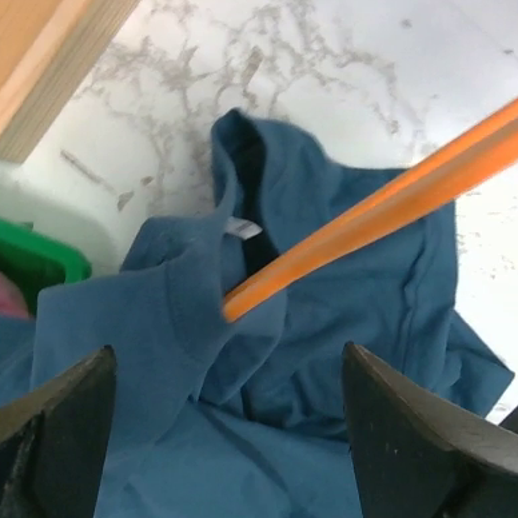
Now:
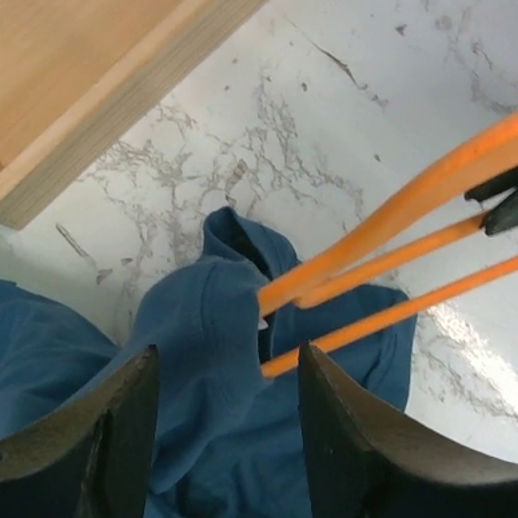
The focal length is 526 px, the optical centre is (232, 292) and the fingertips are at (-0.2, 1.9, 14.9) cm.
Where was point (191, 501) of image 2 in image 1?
[256, 410]
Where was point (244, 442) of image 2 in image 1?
[298, 352]
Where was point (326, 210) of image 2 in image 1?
[356, 93]
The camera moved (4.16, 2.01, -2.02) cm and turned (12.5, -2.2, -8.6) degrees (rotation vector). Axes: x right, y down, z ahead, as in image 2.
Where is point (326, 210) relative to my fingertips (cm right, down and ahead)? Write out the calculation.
Same point in image 1: (356, 93)
Lens distortion: small
With the camera's turn undone = (356, 93) rotated by (-12.5, 2.2, 8.6) degrees = (389, 235)
Parallax in x = 389 - 326 = 63 px
Pixels from centre = 389 - 232 = 157 px
Depth = (focal length × move right - pixels from centre × move ahead) / parallax = (526 × 4.16 - 157 × (-2.02)) / 63 = (2188.16 - (-317.14)) / 63 = 2505.3 / 63 = 39.8 cm
Right of the camera = (x - centre x) × depth / focal length = (326 - 232) × 39.8 / 526 = 7.1 cm
Down from the camera = (y - centre y) × depth / focal length = (210 - 292) × 39.8 / 526 = -6.2 cm
From the fingertips = (right, down, depth) - fingertips = (7.1, -6.2, 39.8) - (-0.2, 1.9, 14.9) = (7.3, -8.1, 24.9) cm
Between the fingers? no
